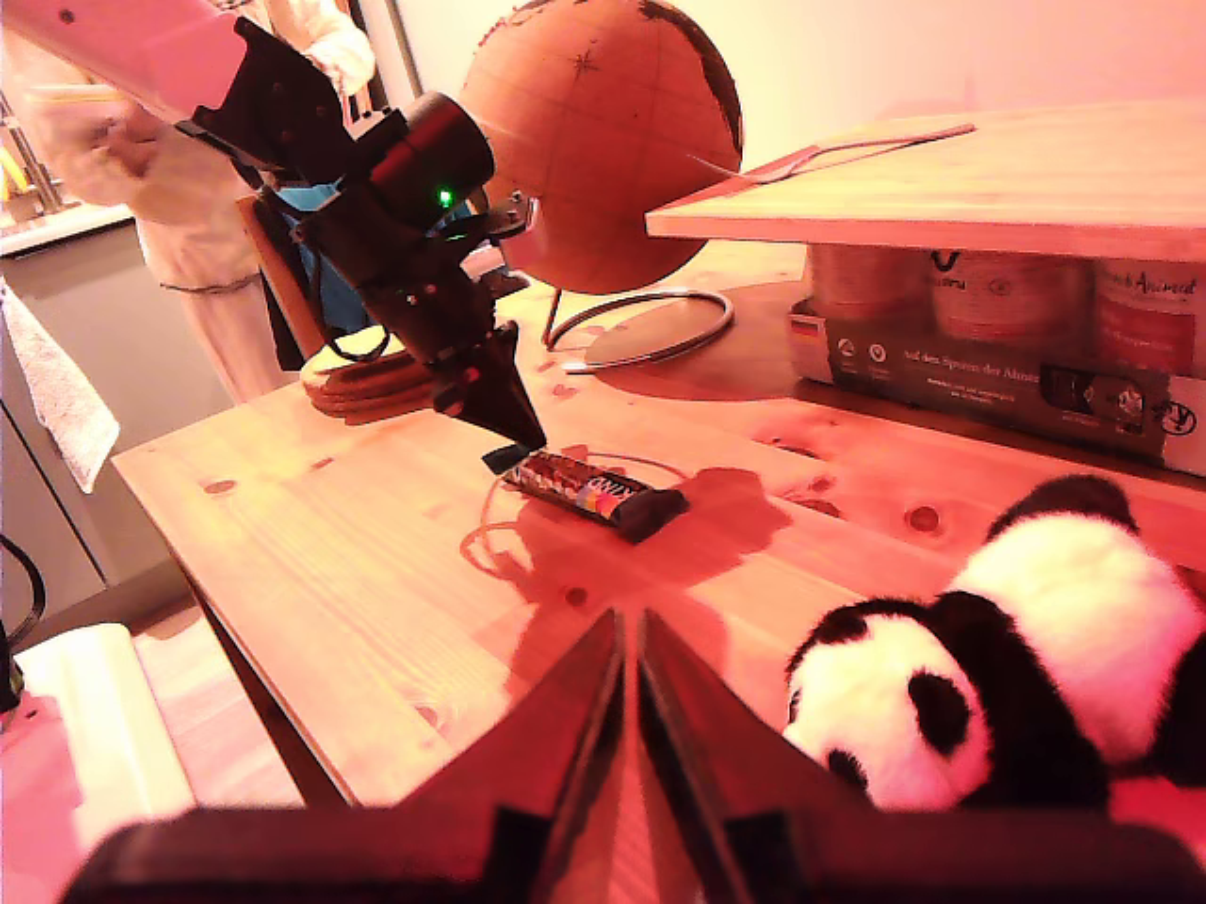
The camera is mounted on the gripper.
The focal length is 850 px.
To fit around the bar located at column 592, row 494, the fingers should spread 0.034 meters.
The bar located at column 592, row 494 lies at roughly 0.528 meters from the camera.
